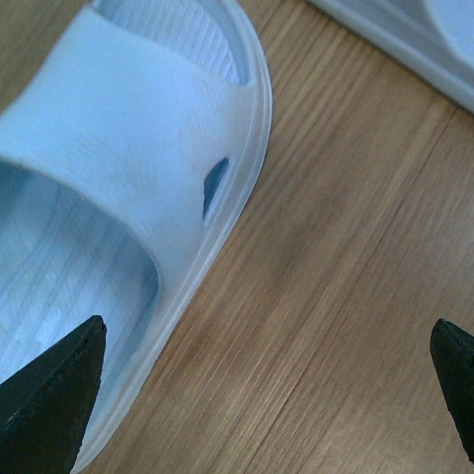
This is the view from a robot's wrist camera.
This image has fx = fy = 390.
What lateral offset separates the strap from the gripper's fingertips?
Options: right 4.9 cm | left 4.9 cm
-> left 4.9 cm
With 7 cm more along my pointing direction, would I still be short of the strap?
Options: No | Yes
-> No
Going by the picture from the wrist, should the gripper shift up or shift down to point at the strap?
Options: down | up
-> up
